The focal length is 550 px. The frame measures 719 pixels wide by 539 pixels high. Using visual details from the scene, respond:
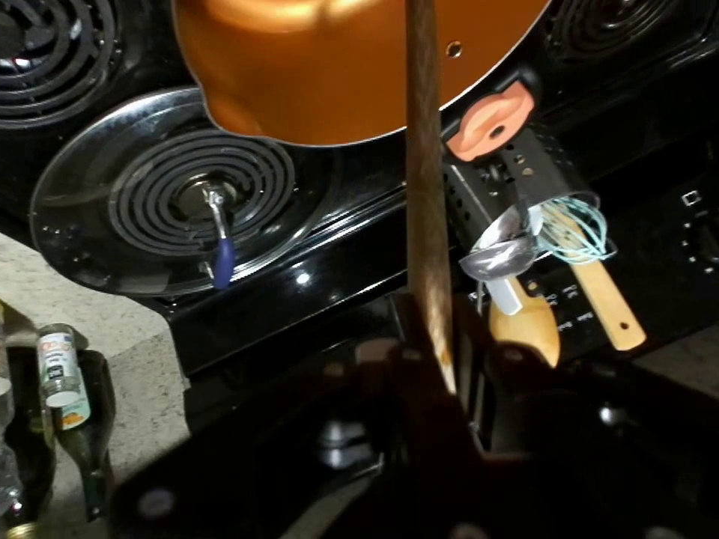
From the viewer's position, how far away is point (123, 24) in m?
0.372

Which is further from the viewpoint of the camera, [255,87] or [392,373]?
[255,87]

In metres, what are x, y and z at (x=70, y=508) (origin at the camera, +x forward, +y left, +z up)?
(0.770, 0.417, -0.345)

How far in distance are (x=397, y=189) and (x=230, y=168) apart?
9.25 inches

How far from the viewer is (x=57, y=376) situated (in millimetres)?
686

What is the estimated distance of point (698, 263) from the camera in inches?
23.27

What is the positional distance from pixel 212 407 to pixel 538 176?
0.442 m

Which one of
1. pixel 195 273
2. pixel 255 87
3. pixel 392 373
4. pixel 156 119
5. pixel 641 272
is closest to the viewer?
pixel 392 373

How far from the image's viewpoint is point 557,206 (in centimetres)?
47.6

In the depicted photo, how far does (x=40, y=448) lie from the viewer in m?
0.691

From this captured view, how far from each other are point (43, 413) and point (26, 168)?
40.9 centimetres

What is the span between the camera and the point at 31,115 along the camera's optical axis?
39.7 centimetres

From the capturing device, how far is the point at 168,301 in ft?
2.251

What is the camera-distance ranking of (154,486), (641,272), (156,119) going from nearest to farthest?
(154,486) → (156,119) → (641,272)

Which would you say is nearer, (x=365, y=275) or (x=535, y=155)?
(x=535, y=155)

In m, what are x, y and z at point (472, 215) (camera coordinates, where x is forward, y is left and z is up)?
(0.484, -0.098, 0.047)

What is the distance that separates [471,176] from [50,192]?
360 millimetres

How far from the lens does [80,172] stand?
1.475 ft

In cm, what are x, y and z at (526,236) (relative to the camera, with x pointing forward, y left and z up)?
(41.4, -12.3, 2.5)

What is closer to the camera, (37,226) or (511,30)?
(511,30)

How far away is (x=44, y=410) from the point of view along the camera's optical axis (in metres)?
0.706

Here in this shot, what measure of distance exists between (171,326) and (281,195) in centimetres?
25.7

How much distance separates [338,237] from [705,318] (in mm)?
408
